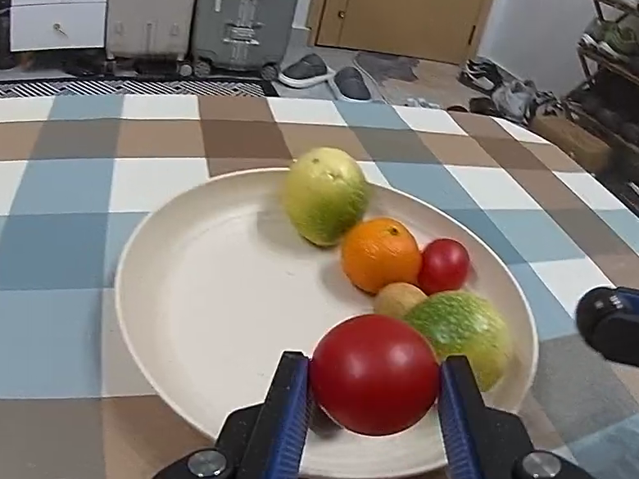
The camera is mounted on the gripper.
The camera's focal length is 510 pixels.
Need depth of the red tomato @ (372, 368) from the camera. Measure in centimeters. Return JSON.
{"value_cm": 11.0}
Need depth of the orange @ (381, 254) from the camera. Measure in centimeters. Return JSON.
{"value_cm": 24.6}
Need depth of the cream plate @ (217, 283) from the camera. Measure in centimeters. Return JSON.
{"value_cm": 24.1}
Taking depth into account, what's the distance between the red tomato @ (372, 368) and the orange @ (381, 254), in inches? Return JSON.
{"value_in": 5.4}
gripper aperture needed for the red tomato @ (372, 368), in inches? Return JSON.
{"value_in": 1.2}
